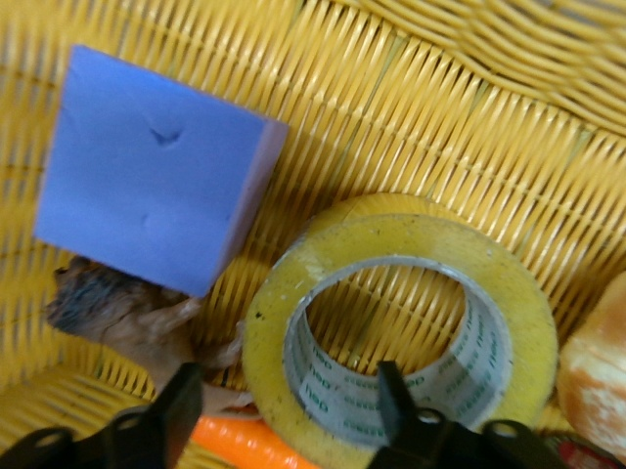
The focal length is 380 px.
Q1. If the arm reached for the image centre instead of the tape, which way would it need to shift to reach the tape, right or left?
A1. Right.

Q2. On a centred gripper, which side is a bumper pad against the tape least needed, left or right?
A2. Left.

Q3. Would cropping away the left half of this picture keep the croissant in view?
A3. Yes.

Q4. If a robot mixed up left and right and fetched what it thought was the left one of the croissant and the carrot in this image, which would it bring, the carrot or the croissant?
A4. The croissant.

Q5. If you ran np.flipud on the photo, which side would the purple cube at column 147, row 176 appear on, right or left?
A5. Left.

